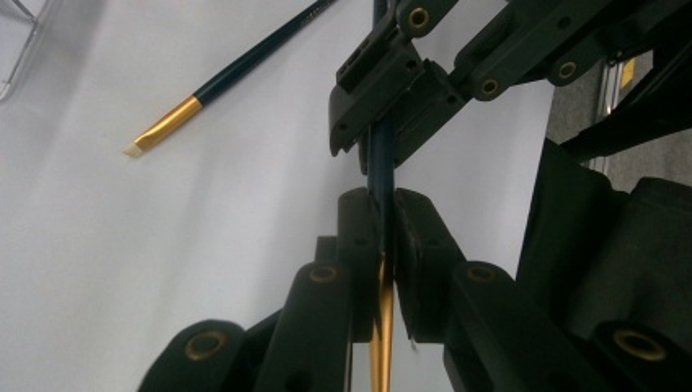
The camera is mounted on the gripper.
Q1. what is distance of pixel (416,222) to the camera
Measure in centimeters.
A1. 8.7 cm.

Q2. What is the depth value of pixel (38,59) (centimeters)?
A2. 16.0 cm.

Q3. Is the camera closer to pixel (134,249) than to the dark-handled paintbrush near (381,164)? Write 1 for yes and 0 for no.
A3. 0

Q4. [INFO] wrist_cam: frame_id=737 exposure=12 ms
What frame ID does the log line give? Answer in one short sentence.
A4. The frame ID is 737.

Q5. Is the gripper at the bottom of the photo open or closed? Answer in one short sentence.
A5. The gripper is closed on a thin object.

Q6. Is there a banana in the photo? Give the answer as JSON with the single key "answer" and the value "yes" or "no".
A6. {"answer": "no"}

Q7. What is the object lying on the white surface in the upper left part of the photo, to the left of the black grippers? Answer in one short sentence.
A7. It is a paintbrush with a dark handle and a gold-coloured metal band.

